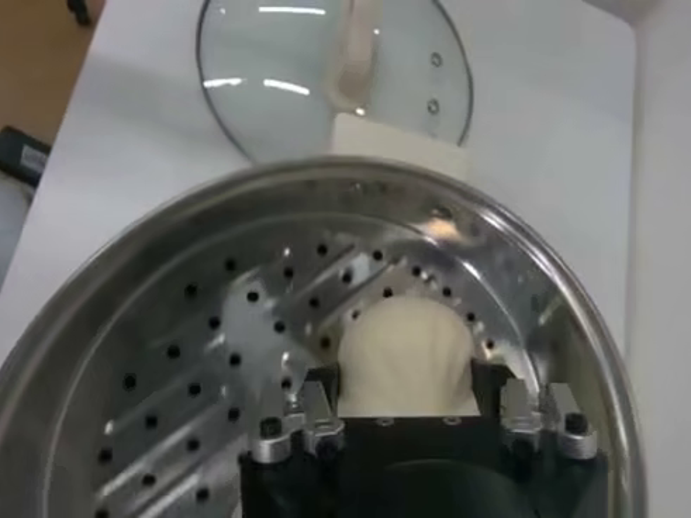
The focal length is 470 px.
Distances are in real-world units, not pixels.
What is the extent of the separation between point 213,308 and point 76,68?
1.145 metres

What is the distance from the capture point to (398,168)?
238 mm

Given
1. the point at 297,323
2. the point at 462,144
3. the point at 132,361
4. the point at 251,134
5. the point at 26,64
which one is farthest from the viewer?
the point at 26,64

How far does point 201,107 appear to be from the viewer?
0.446 meters

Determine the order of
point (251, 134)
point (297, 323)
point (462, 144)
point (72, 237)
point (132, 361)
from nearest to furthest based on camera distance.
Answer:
point (132, 361) → point (297, 323) → point (72, 237) → point (251, 134) → point (462, 144)

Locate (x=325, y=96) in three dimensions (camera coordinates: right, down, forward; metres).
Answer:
(-0.019, -0.163, 0.473)

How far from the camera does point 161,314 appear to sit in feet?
0.831

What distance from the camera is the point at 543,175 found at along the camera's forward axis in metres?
0.521

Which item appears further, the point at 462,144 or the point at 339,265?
the point at 462,144

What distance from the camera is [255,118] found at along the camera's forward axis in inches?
17.86

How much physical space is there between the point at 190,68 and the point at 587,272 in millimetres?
466

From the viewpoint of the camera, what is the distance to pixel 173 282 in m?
0.257

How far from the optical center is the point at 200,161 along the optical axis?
436mm

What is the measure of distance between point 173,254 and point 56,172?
0.231 m

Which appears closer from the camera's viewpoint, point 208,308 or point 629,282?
point 208,308

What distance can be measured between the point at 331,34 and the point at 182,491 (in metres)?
0.432

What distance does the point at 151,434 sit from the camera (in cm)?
24.2

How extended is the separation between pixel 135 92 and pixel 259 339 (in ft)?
0.960

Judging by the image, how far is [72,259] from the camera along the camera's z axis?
0.395m

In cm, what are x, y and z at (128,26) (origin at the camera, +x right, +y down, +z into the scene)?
(-19.6, -21.2, 44.4)

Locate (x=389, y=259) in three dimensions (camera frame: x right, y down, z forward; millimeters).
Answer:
(28, 1, 292)

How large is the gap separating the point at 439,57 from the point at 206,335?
1.365 feet

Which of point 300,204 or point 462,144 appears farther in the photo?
point 462,144
